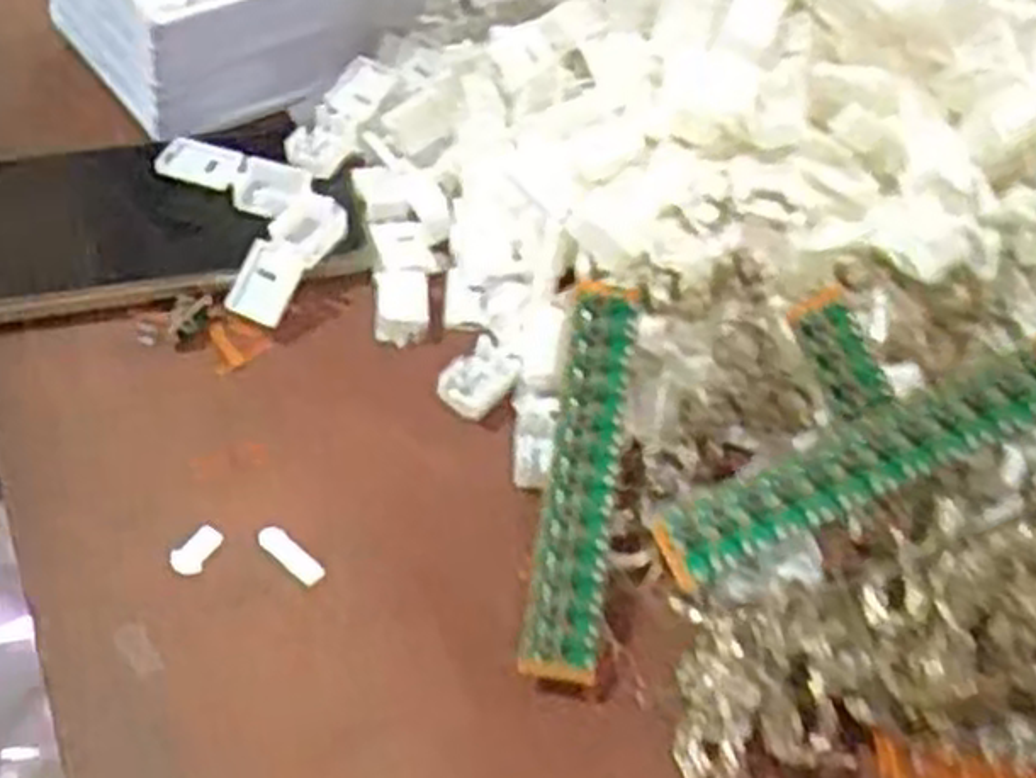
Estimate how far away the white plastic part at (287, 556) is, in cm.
38.6
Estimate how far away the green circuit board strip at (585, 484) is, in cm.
38.3
